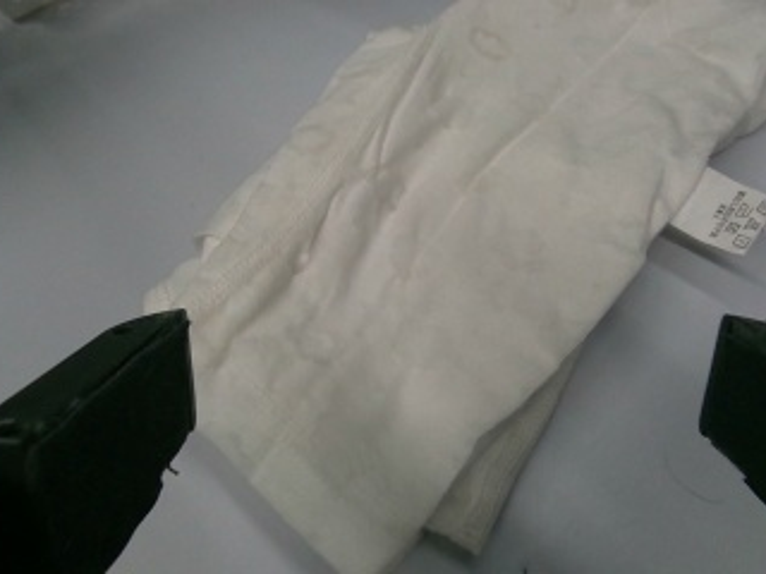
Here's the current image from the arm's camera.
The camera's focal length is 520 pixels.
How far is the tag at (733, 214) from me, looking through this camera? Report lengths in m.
0.154
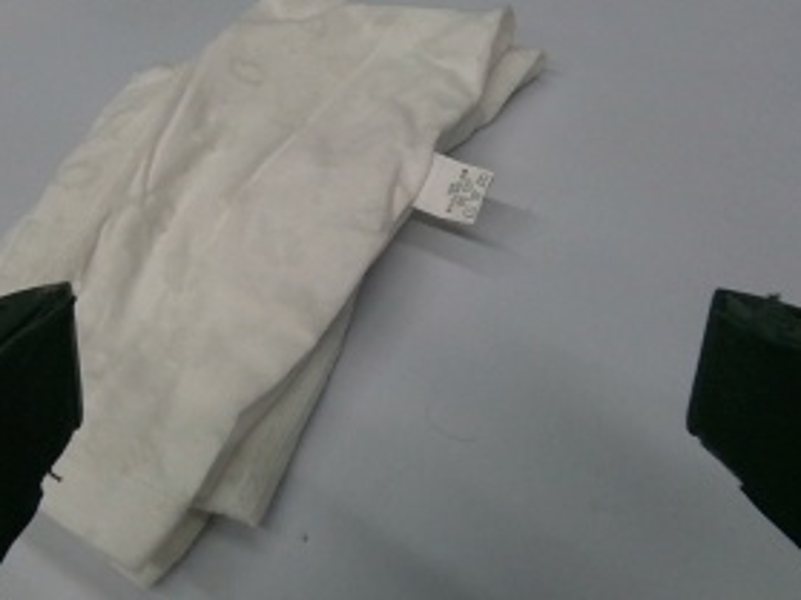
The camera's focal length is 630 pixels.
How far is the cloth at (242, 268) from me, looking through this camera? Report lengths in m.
0.207
